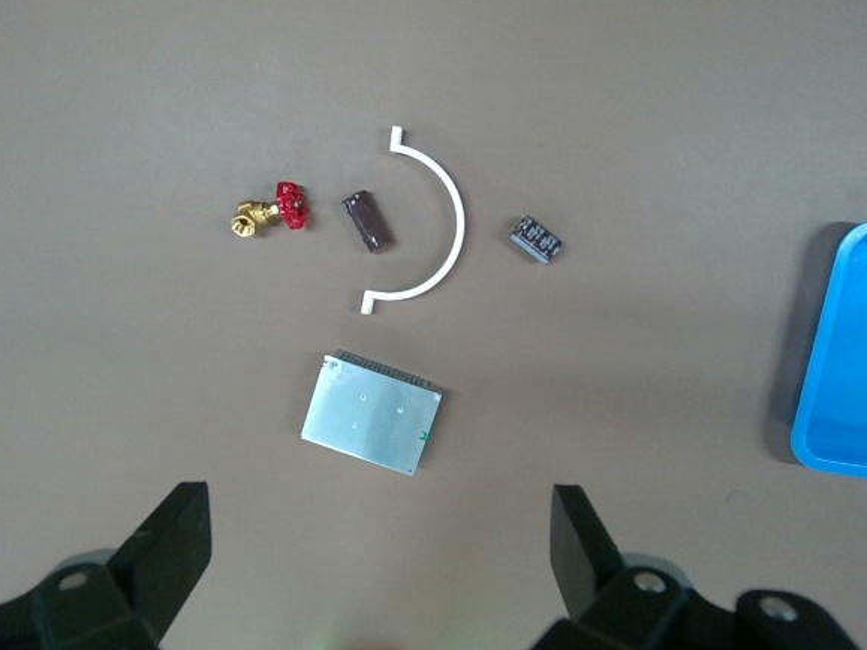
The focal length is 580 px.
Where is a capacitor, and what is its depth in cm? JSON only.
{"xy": [367, 220], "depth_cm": 60.7}
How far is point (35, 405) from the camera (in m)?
0.69
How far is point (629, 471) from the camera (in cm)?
65.0
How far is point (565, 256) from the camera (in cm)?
62.2
